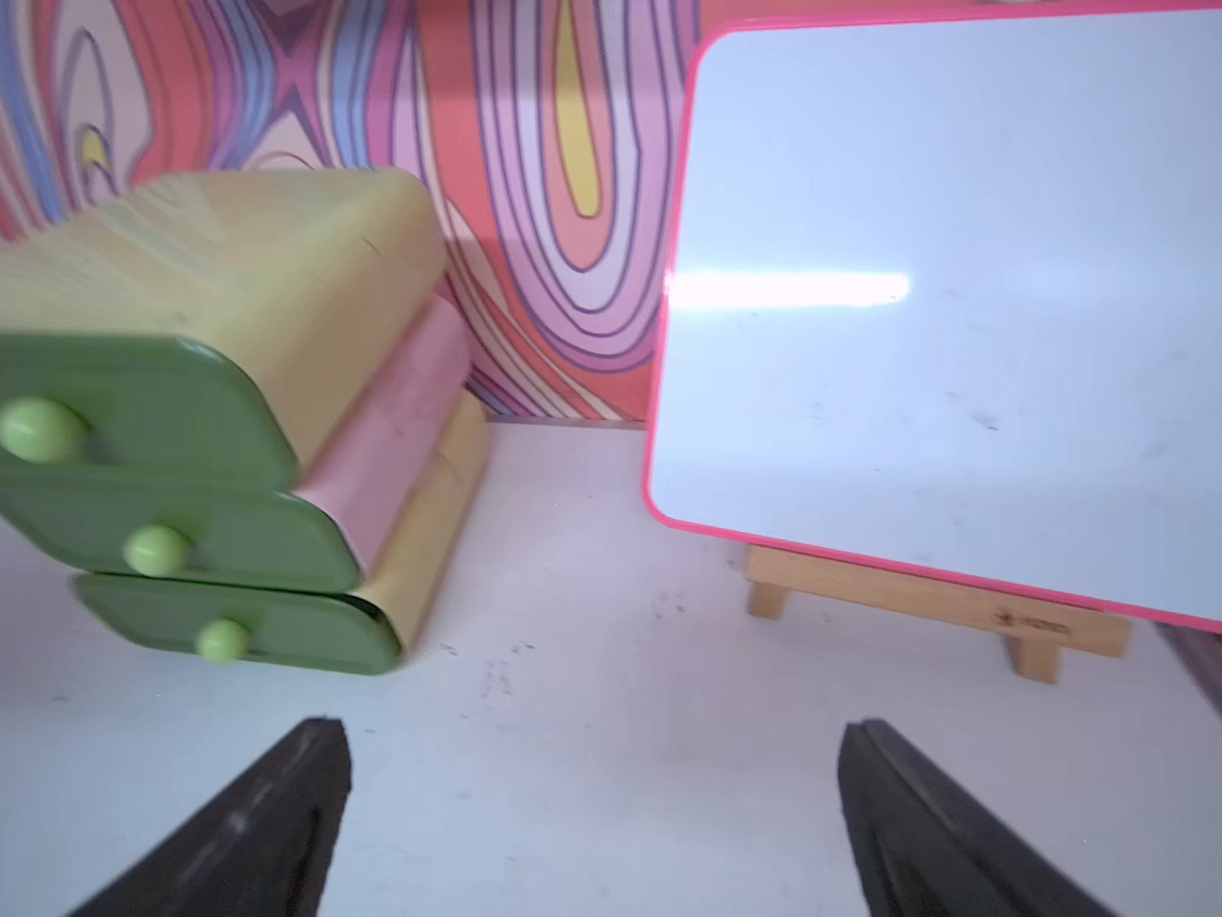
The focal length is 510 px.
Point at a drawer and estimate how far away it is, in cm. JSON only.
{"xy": [288, 628], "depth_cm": 30.6}
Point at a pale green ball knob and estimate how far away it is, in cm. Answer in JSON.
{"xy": [156, 549], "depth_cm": 26.2}
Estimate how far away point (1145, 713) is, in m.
0.30
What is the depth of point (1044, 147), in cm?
27.0
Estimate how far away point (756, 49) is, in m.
0.29
